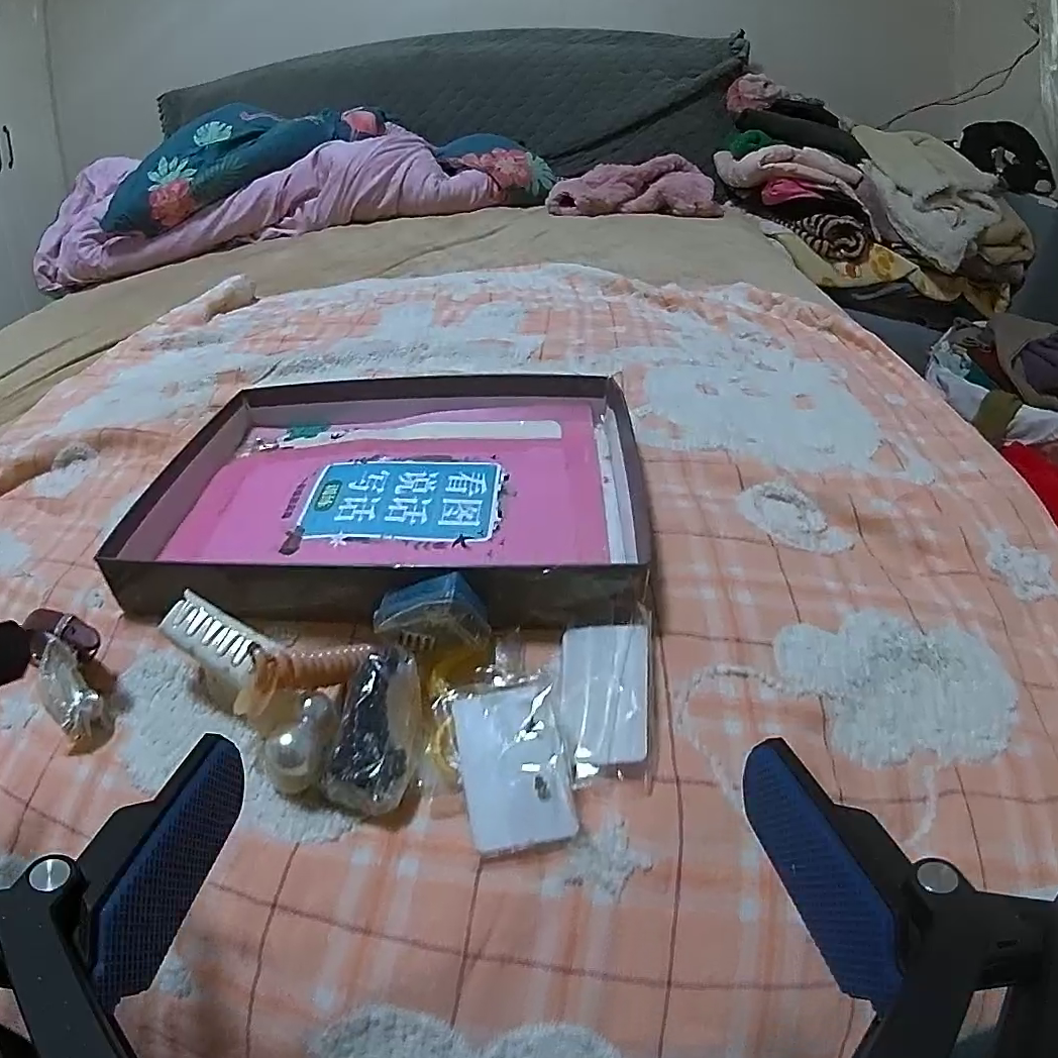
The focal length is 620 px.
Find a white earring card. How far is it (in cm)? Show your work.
Position in the image: (520, 788)
Edges: (459, 778), (567, 756)
Size in the image = √((567 − 459)² + (778 − 756)²) = 110 px
Real size ≈ 4.3 cm
Distance = focal length × real size / size in the image = 620 × 4.3 / 110 = 24.2 cm
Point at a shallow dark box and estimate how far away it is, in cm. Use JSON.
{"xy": [136, 566], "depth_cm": 30.0}
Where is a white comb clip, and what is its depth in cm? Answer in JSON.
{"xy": [212, 642], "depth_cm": 26.7}
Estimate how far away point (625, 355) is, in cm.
57.7
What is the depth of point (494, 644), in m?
0.287
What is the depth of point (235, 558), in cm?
35.5
